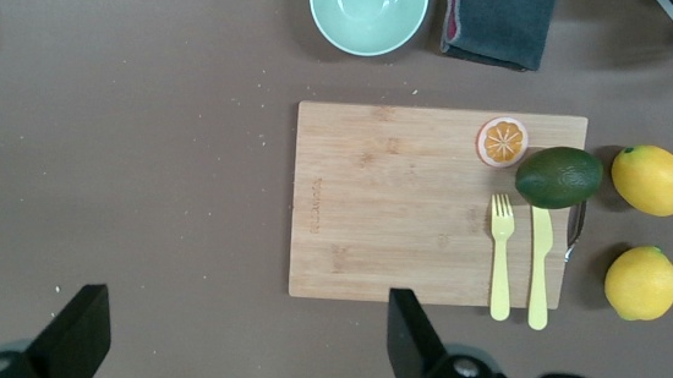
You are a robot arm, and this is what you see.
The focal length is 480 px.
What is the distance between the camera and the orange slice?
531 millimeters
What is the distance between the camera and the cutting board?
547 millimeters
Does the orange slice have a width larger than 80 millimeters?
No
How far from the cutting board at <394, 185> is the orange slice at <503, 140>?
132 millimeters
